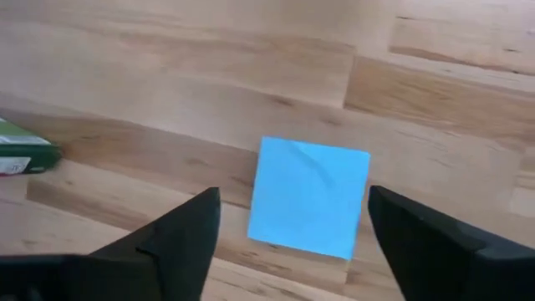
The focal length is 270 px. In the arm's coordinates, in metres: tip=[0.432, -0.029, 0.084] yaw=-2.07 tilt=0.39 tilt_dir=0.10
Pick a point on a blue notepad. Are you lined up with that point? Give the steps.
Blue notepad: pixel (309, 196)
Going straight down, the gripper lands at: (314, 174)
Error right in the picture ~ -0.003 m
Error up in the picture ~ -0.015 m
Picture right, in the arm's axes = (cos(yaw), sin(yaw)) = (cos(-2.07), sin(-2.07)) = (-0.479, -0.878)
Picture up, in the arm's axes = (-sin(yaw), cos(yaw)) = (0.878, -0.479)
Move = error right * picture right + error up * picture up = -0.003 * (-0.479, -0.878) + (-0.015) * (0.878, -0.479) = (-0.012, 0.010) m
Goal = tip + move = (0.432, -0.029) + (-0.012, 0.010) = (0.420, -0.019) m
Distance to move = sqrt((-0.012)**2 + 0.010**2) = 0.016 m
Lined up (within 0.02 m)? 0.016 < 0.02, so yes
